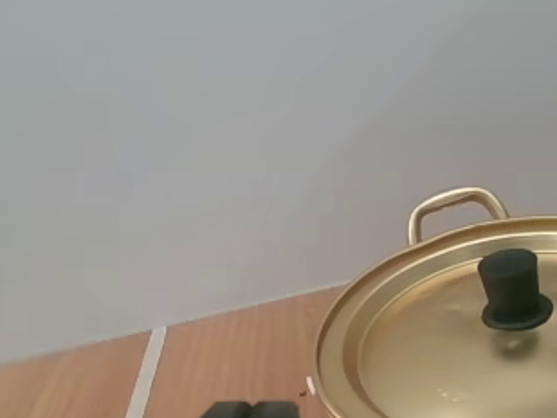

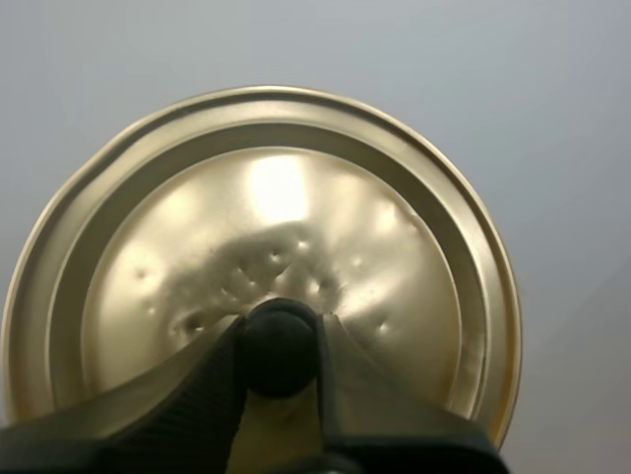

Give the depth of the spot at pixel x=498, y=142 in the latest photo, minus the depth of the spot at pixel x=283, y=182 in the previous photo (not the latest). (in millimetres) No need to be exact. -126
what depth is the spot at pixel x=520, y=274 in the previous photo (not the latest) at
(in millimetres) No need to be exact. 257
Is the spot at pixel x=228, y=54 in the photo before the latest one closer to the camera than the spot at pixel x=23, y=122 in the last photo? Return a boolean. False
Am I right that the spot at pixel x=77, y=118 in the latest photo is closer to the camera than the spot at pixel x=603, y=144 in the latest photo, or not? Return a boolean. True
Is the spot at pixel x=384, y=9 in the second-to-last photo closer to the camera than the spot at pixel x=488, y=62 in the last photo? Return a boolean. False
